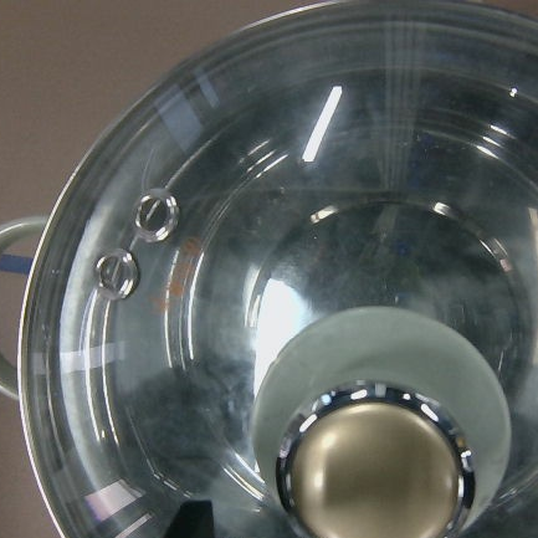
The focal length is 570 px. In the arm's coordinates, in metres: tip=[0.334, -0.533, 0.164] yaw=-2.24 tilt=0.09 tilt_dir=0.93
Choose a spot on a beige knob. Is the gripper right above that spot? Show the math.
Beige knob: at (377, 471)
Where the gripper would land: (385, 510)
Gap right in the picture ≈ -0.001 m
Gap up in the picture ≈ 0.026 m
Picture right, in the arm's axes = (cos(yaw), sin(yaw)) = (cos(-2.24), sin(-2.24)) = (-0.620, -0.784)
Picture up, in the arm's axes = (-sin(yaw), cos(yaw)) = (0.784, -0.620)
Move = gap right · picture right + gap up · picture up = -0.001 · (-0.620, -0.784) + 0.026 · (0.784, -0.620) = (0.021, -0.015) m
Goal = tip + move = (0.334, -0.533) + (0.021, -0.015) = (0.355, -0.548) m
Length of the move = √(0.021² + (-0.015)²) = 0.026 m
Lined up (within 0.02 m)? 0.026 ≥ 0.02, so no
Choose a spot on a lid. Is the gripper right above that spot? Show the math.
Lid: at (451, 162)
Where the gripper would land: (385, 510)
Gap right in the picture ≈ 0.026 m
Gap up in the picture ≈ 0.107 m
Picture right, in the arm's axes = (cos(yaw), sin(yaw)) = (cos(-2.24), sin(-2.24)) = (-0.620, -0.784)
Picture up, in the arm's axes = (-sin(yaw), cos(yaw)) = (0.784, -0.620)
Move = gap right · picture right + gap up · picture up = 0.026 · (-0.620, -0.784) + 0.107 · (0.784, -0.620) = (0.068, -0.087) m
Goal = tip + move = (0.334, -0.533) + (0.068, -0.087) = (0.402, -0.620) m
Length of the move = √(0.068² + (-0.087)²) = 0.110 m
Lined up (within 0.02 m)? 0.110 ≥ 0.02, so no
